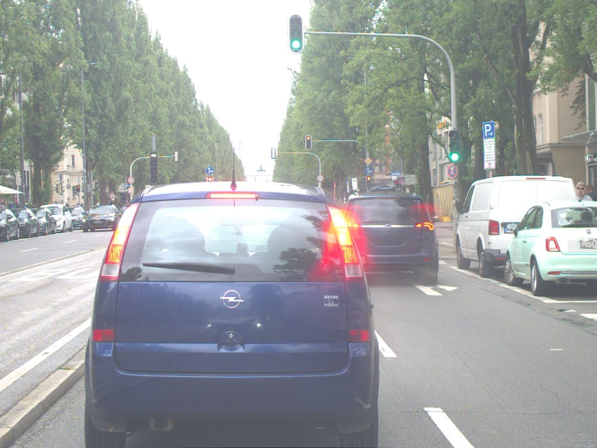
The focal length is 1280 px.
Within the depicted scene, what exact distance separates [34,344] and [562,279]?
9.78m

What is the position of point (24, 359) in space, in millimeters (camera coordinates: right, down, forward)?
(-2422, 1192, 11277)

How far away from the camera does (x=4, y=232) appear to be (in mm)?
52071

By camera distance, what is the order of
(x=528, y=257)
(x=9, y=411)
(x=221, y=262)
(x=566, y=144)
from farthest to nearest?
1. (x=566, y=144)
2. (x=528, y=257)
3. (x=9, y=411)
4. (x=221, y=262)

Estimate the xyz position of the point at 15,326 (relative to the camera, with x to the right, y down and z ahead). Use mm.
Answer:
(-3161, 1135, 14231)

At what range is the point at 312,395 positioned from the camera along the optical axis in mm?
6805

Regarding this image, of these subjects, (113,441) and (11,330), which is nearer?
(113,441)

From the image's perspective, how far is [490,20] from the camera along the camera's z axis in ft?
152

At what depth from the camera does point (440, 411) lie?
9.26 metres

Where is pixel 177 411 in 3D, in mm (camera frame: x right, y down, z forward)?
(-640, 990, 6769)

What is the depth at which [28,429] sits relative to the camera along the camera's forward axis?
8053 millimetres

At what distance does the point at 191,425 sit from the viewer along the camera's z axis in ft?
22.2

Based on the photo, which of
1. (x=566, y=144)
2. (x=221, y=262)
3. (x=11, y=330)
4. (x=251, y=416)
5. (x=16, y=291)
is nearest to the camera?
(x=251, y=416)

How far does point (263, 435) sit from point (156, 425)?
22.9 inches

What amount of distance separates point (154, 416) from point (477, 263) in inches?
839

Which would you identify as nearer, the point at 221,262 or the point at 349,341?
the point at 349,341

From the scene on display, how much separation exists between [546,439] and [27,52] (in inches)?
2825

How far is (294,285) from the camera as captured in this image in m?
6.84

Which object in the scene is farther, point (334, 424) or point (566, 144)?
point (566, 144)

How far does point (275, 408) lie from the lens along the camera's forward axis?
6847 mm

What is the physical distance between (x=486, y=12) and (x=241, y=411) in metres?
41.5

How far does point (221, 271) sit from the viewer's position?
731 centimetres

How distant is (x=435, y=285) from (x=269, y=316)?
620 inches
